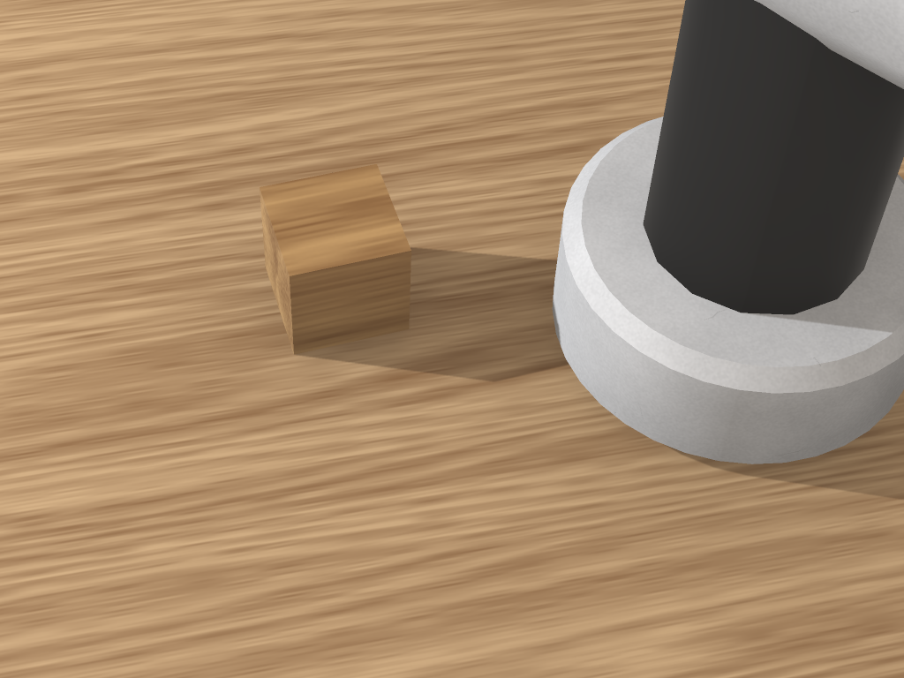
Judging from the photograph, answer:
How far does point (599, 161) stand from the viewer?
39.3 centimetres

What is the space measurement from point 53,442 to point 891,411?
7.72 inches

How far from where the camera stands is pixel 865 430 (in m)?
0.384

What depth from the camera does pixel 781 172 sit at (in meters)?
0.331

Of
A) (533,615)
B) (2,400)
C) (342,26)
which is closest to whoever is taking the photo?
(533,615)

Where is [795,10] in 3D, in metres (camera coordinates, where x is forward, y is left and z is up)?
(0.293, -0.061, 0.058)

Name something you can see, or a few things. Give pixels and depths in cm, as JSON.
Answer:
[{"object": "block", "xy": [336, 258], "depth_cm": 37.9}]

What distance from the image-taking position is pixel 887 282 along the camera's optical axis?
1.223 ft

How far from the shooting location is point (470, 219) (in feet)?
1.402

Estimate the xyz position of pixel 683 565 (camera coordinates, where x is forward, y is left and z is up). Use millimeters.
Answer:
(365, -51, -50)

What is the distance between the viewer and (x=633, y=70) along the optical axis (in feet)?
1.526

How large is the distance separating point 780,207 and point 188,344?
146 mm

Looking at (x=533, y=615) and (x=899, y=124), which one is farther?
(x=533, y=615)

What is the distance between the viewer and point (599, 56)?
1.536 feet

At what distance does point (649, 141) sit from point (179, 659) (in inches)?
6.41

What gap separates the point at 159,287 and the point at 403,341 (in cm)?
6.2

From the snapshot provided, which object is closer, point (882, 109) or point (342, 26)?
point (882, 109)

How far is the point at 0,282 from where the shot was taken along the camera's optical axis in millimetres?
408
